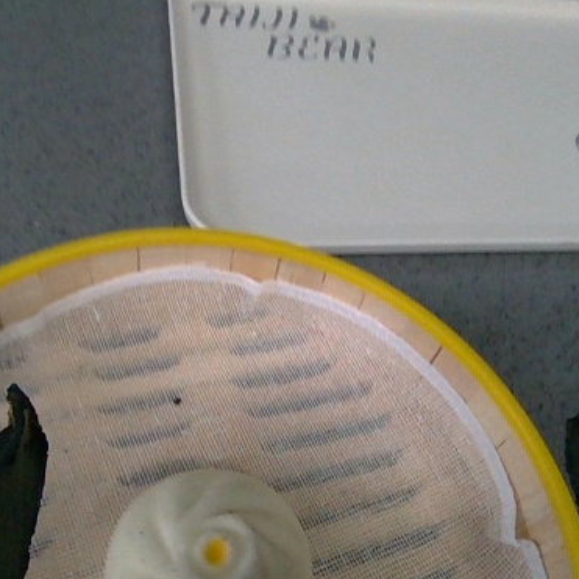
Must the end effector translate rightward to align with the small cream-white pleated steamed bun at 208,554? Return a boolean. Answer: False
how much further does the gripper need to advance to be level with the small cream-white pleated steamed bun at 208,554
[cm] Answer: Approximately 2.7 centimetres
